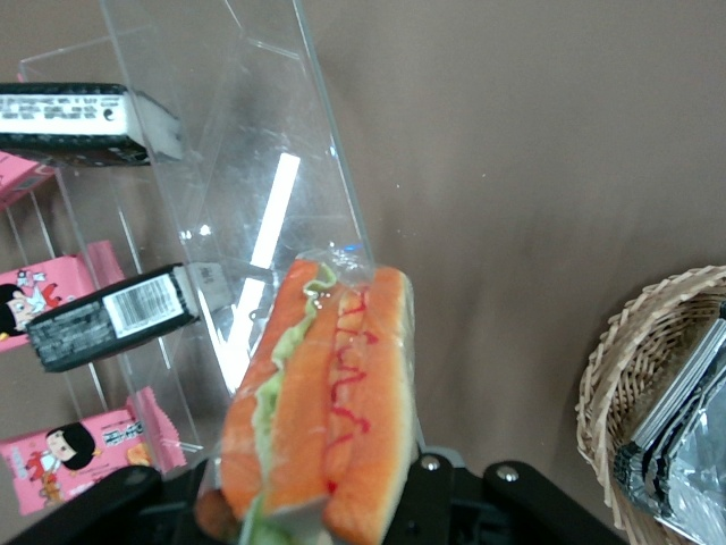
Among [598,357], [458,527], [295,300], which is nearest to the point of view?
[458,527]

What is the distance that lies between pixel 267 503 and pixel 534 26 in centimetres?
34.9

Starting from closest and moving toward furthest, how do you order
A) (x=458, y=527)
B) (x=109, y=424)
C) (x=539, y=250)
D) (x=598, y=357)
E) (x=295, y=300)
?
(x=458, y=527) < (x=295, y=300) < (x=109, y=424) < (x=598, y=357) < (x=539, y=250)

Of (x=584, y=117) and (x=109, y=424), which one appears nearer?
(x=109, y=424)

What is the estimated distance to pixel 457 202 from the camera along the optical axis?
0.328 m

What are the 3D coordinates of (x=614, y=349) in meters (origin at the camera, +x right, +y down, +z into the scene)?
(0.167, 0.052, 0.295)

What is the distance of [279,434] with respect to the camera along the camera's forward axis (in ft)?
0.342

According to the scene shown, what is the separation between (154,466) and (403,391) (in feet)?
0.809

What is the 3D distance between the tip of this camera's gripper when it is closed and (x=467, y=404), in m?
0.213

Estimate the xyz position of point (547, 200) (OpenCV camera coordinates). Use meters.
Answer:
(0.134, -0.055, 0.326)

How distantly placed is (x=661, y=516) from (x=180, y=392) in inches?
13.22

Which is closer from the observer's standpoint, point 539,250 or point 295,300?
point 295,300

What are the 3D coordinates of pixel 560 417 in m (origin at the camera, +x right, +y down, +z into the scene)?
(0.152, 0.113, 0.342)

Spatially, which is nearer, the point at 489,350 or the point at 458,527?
the point at 458,527

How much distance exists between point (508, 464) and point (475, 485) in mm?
10

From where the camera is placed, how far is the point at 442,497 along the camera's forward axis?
3.64 inches

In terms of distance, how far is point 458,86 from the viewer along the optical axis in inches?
12.61

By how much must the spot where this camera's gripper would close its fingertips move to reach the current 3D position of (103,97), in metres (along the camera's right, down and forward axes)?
(-0.104, -0.129, 0.032)

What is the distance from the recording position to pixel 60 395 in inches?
13.76

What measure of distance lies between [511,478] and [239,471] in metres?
0.062

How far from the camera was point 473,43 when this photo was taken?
0.317 m

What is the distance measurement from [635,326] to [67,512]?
304mm

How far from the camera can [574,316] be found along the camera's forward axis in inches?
13.14

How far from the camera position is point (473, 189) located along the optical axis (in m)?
0.327

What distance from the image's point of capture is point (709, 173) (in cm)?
32.1

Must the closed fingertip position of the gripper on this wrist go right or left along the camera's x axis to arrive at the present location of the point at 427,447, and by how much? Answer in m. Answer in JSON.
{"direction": "right", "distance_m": 0.026}

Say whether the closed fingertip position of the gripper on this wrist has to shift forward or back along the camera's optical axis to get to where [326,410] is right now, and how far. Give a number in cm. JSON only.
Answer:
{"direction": "back", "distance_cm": 4.7}
